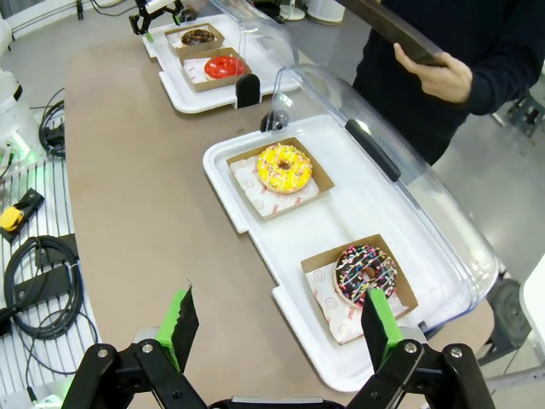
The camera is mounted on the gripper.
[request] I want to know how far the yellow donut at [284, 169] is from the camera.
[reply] 514 mm, roughly.
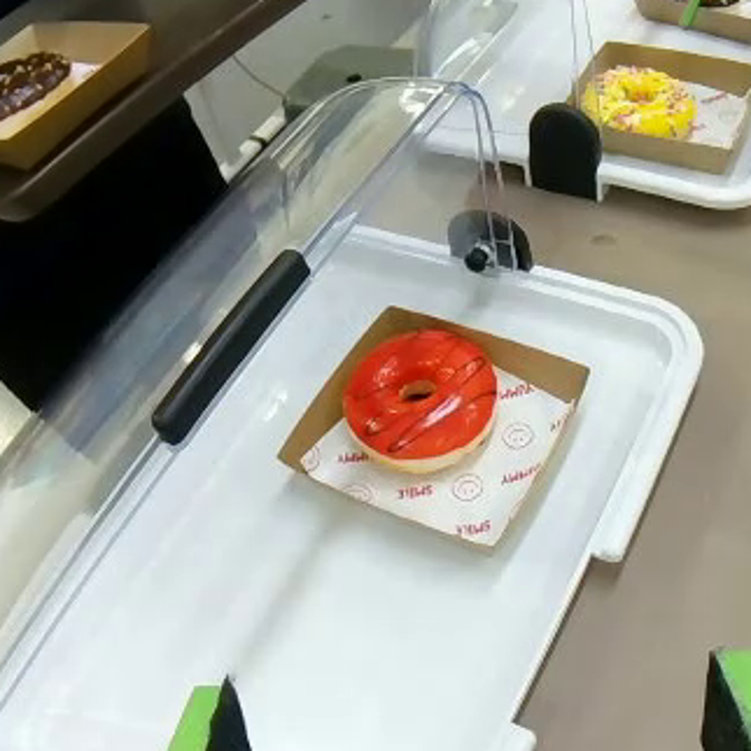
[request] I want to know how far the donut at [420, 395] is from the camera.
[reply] 495 mm, roughly.
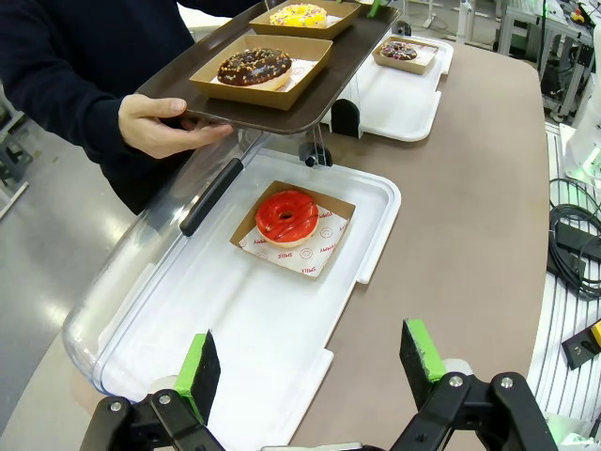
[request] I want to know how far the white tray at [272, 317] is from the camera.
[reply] 439 mm, roughly.
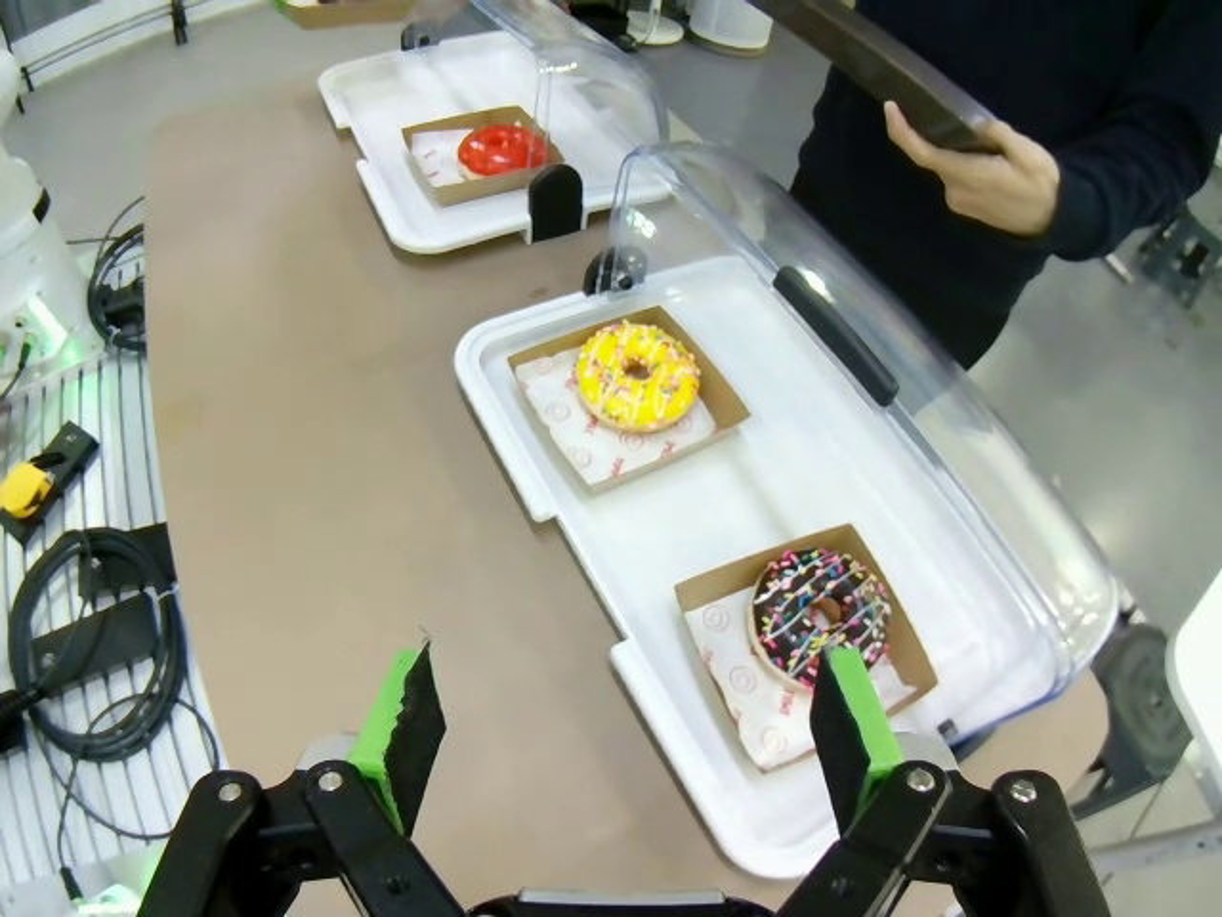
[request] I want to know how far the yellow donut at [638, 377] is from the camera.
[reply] 519 mm, roughly.
